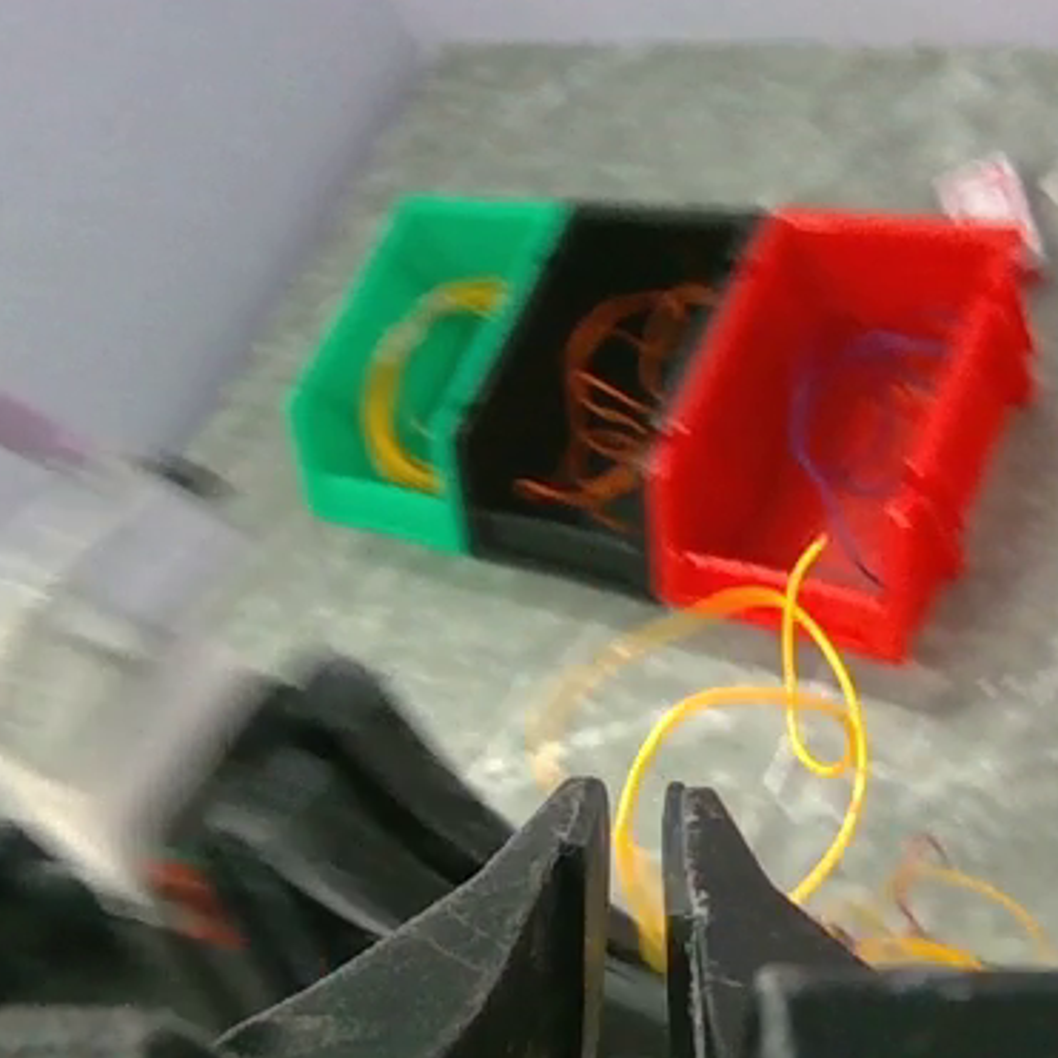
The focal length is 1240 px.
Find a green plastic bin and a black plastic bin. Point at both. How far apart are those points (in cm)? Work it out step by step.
Green plastic bin: pixel (454, 238), depth ≈ 67.9 cm
Black plastic bin: pixel (605, 335), depth ≈ 64.0 cm
Gap across the image ≈ 10.7 cm
Depth gap = 67.9 - 64.0 = 3.9 cm
Distance = sqrt(gap across the image^2 + depth gap^2) = sqrt(10.7^2 + 3.9^2) = 11.4 cm
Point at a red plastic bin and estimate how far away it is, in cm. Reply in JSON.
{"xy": [851, 278], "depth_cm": 56.0}
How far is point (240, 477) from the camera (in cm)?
77.9
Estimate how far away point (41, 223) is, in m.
0.73
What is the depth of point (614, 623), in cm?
60.1
